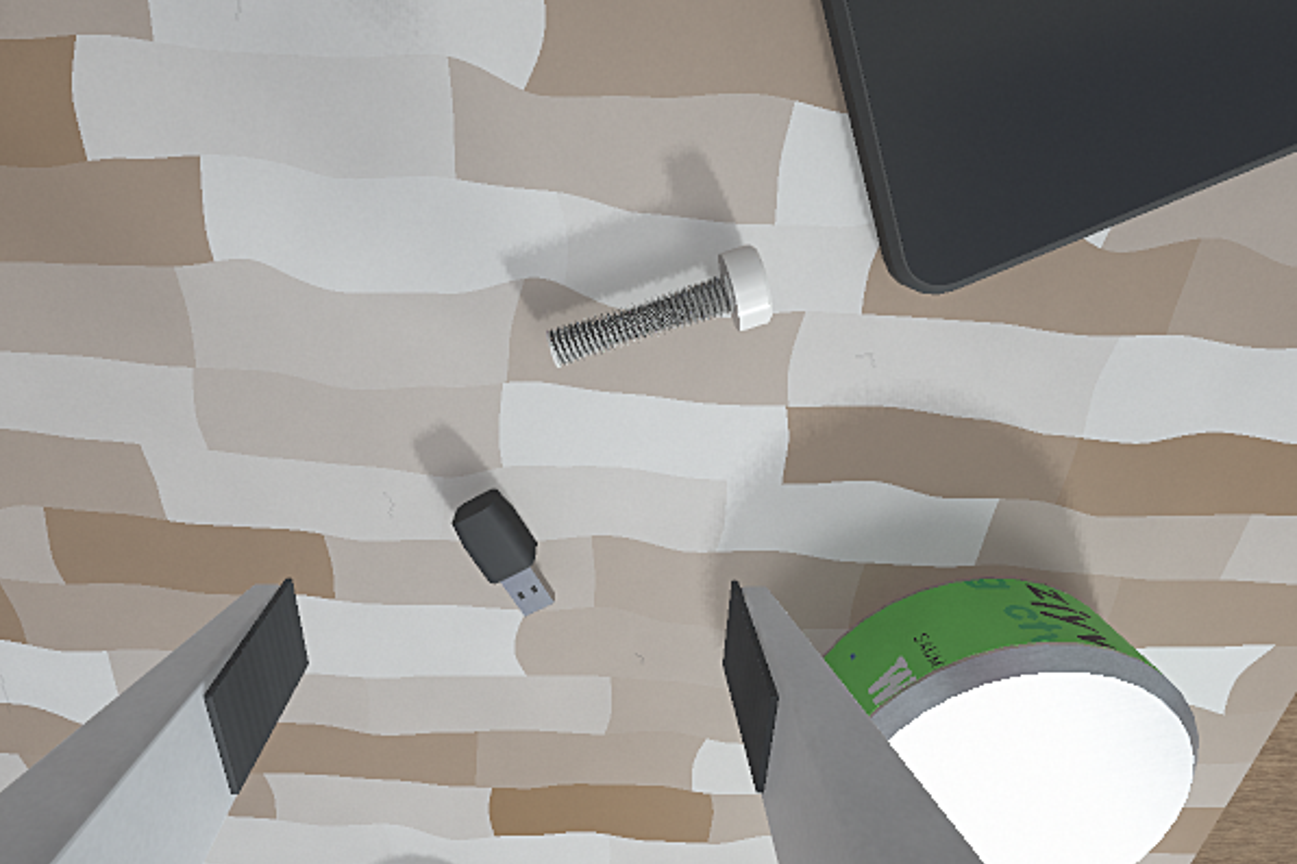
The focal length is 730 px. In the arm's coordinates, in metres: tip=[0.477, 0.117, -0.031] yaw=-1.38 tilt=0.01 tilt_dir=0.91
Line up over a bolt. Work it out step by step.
Bolt: at (682, 307)
Spot straight below the gripper: (541, 460)
Error right in the picture: about 0.028 m
Error up in the picture: about 0.035 m
Picture right, in the arm's axes = (cos(yaw), sin(yaw)) = (cos(-1.38), sin(-1.38)) = (0.190, -0.982)
Picture up, in the arm's axes = (-sin(yaw), cos(yaw)) = (0.982, 0.190)
Move = error right * picture right + error up * picture up = 0.028 * (0.190, -0.982) + 0.035 * (0.982, 0.190) = (0.040, -0.021) m
Goal = tip + move = (0.477, 0.117) + (0.040, -0.021) = (0.517, 0.096) m
Length of the move = sqrt(0.040^2 + (-0.021)^2) = 0.045 m
Lined up before the move (within 0.02 m)? 0.045 >= 0.02, so no
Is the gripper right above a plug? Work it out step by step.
Plug: at (503, 549)
Spot straight below the gripper: (541, 460)
Error right in the picture: about -0.008 m
Error up in the picture: about -0.017 m
Picture right, in the arm's axes = (cos(yaw), sin(yaw)) = (cos(-1.38), sin(-1.38)) = (0.190, -0.982)
Picture up, in the arm's axes = (-sin(yaw), cos(yaw)) = (0.982, 0.190)
Move = error right * picture right + error up * picture up = -0.008 * (0.190, -0.982) + (-0.017) * (0.982, 0.190) = (-0.018, 0.005) m
Goal = tip + move = (0.477, 0.117) + (-0.018, 0.005) = (0.459, 0.122) m
Length of the move = sqrt((-0.018)^2 + 0.005^2) = 0.019 m
Lined up (within 0.02 m)? 0.019 < 0.02, so yes
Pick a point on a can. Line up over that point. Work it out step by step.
Can: at (1026, 727)
Spot straight below the gripper: (541, 460)
Error right in the picture: about 0.104 m
Error up in the picture: about -0.047 m
Picture right, in the arm's axes = (cos(yaw), sin(yaw)) = (cos(-1.38), sin(-1.38)) = (0.190, -0.982)
Picture up, in the arm's axes = (-sin(yaw), cos(yaw)) = (0.982, 0.190)
Move = error right * picture right + error up * picture up = 0.104 * (0.190, -0.982) + (-0.047) * (0.982, 0.190) = (-0.026, -0.111) m
Goal = tip + move = (0.477, 0.117) + (-0.026, -0.111) = (0.451, 0.006) m
Length of the move = sqrt((-0.026)^2 + (-0.111)^2) = 0.114 m
Lined up before the move (within 0.02 m)? 0.114 >= 0.02, so no
